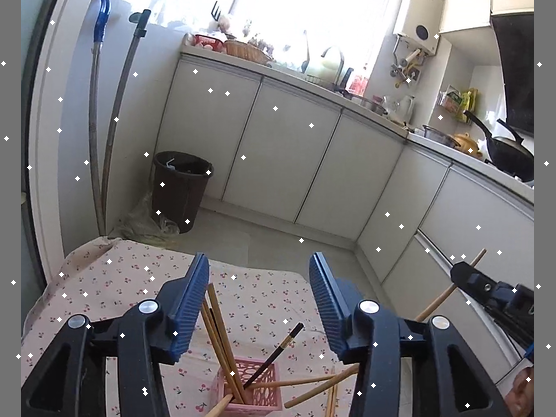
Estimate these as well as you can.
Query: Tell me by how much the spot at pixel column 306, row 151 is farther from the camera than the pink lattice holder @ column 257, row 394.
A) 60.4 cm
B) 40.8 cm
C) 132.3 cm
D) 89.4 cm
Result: D)
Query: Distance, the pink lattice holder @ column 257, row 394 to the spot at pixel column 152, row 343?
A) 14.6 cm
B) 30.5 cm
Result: B)
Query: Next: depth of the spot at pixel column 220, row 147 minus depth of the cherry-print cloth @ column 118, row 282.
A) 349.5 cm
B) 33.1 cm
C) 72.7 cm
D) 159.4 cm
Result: C)
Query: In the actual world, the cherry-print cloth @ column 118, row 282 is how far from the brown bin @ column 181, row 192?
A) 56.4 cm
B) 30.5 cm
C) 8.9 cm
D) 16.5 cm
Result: A)
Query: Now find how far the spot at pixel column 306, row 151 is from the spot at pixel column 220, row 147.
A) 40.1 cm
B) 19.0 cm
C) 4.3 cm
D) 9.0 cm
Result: A)
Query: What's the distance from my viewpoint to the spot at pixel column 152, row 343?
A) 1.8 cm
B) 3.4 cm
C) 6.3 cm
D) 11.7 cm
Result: C)
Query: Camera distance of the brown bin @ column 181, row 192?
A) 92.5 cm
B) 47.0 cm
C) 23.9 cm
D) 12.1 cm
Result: A)
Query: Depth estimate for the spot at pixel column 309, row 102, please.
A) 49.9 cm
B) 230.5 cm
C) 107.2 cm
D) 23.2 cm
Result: C)
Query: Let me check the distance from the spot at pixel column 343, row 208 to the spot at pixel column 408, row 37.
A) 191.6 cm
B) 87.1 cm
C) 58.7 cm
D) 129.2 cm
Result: D)
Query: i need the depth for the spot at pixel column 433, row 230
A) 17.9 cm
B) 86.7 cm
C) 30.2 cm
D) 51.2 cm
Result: B)
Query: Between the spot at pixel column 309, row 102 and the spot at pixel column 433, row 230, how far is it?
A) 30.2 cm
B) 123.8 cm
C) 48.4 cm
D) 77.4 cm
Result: D)
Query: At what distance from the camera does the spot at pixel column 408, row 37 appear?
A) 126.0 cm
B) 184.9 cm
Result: A)
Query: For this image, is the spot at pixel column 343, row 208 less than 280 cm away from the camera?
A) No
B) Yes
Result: B)
